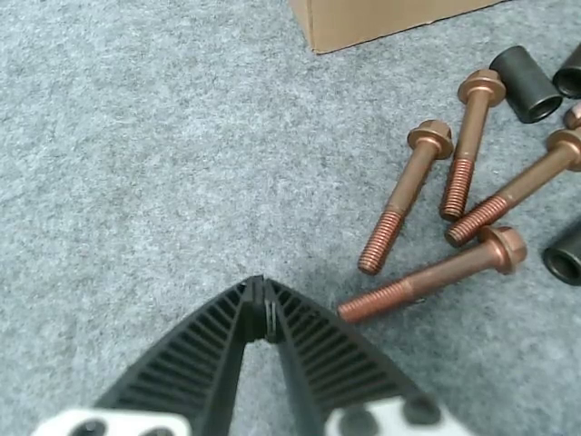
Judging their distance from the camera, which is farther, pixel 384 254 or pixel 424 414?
pixel 384 254

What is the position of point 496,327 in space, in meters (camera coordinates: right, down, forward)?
(0.080, 0.042, 0.158)

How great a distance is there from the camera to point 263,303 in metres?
0.117

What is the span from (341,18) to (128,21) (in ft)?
0.457

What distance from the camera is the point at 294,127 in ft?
0.684

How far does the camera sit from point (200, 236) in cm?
18.7

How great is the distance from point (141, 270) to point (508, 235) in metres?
0.152

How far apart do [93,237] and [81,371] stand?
0.059 m

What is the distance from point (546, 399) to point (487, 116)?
0.119 metres

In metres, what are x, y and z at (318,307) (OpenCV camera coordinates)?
(0.008, 0.024, 0.111)

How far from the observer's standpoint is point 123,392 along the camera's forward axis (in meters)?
0.083

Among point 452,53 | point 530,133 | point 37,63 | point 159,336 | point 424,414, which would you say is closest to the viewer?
point 424,414

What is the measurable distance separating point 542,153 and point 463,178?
0.143 ft

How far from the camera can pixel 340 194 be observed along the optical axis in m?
0.189

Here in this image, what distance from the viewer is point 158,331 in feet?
0.560

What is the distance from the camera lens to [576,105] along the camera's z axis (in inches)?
7.15

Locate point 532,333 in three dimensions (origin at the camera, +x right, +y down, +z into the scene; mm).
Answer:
(92, 44, 156)

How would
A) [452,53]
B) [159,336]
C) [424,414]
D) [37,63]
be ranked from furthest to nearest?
[37,63] → [452,53] → [159,336] → [424,414]

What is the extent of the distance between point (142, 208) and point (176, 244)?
0.027 meters

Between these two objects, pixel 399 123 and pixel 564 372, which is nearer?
pixel 564 372

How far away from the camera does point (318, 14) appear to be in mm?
201

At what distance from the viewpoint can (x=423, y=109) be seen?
0.205m

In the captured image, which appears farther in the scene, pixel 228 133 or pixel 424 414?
pixel 228 133
